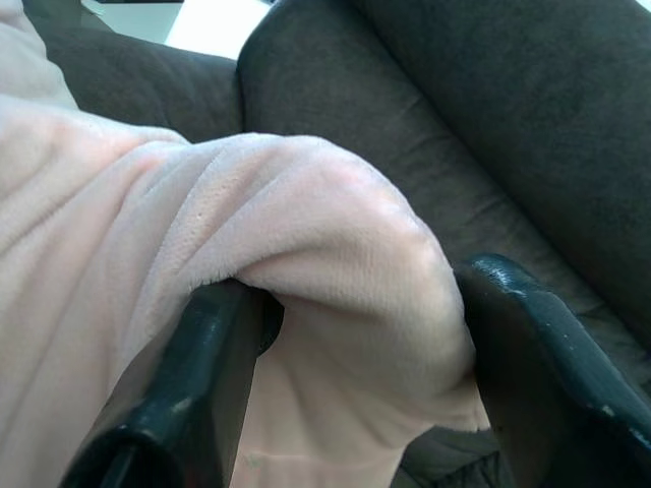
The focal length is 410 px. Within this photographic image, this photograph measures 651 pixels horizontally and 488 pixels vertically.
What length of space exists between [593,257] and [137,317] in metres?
0.476

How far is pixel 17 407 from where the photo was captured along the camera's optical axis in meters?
0.094

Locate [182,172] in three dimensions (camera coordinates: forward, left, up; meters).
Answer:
(0.102, 0.035, 0.016)

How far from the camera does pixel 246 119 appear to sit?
0.571 meters

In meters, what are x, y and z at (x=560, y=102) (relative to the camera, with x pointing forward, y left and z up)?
(0.412, -0.238, 0.133)

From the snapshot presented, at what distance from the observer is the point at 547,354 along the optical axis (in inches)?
2.42

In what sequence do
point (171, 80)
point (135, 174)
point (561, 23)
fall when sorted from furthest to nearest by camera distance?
point (171, 80) → point (561, 23) → point (135, 174)

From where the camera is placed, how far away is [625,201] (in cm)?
39.9

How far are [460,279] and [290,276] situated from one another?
37 mm

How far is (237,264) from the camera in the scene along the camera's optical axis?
78 millimetres

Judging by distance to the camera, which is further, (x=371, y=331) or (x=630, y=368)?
(x=630, y=368)

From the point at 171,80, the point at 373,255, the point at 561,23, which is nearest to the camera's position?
the point at 373,255

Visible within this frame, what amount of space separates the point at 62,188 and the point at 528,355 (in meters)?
0.124

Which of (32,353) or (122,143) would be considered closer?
(32,353)

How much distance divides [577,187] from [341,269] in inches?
17.00

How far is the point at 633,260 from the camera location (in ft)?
1.345

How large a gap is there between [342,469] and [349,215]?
3.33 inches

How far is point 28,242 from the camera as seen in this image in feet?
0.349

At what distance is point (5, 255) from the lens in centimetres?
10.5

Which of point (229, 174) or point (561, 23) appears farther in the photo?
point (561, 23)

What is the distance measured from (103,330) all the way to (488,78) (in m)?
0.457

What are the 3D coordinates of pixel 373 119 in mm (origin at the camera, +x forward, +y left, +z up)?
(507, -61, 143)

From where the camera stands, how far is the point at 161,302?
82 millimetres
